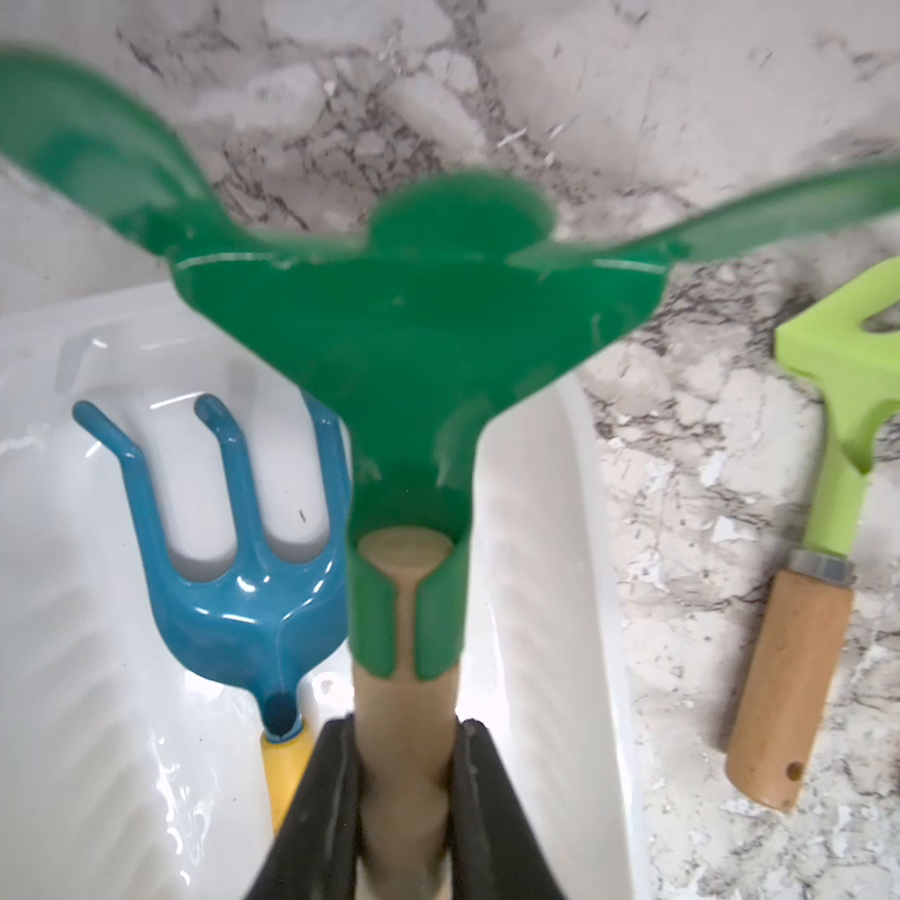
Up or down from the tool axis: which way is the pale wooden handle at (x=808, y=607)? Down
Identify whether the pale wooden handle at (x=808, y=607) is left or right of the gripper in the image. Right
